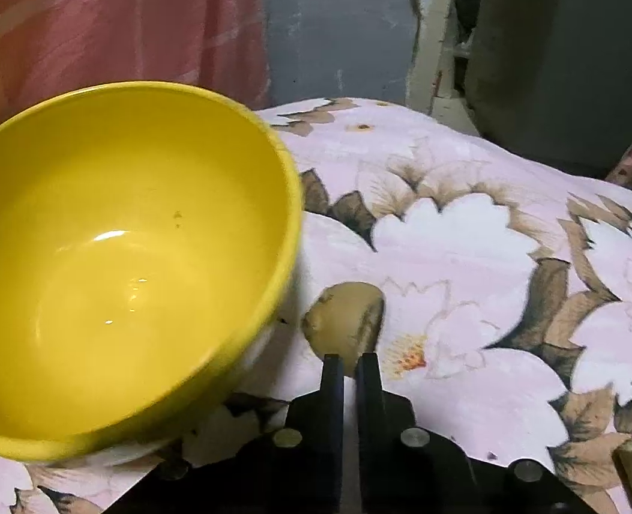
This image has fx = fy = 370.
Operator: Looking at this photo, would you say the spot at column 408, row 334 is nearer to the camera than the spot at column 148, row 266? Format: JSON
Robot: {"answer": true}
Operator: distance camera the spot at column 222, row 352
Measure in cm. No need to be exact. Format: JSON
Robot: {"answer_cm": 7}
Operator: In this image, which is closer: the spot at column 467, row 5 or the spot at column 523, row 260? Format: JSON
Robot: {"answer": "spot at column 523, row 260"}
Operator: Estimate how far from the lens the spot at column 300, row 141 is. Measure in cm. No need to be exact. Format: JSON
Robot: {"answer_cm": 18}
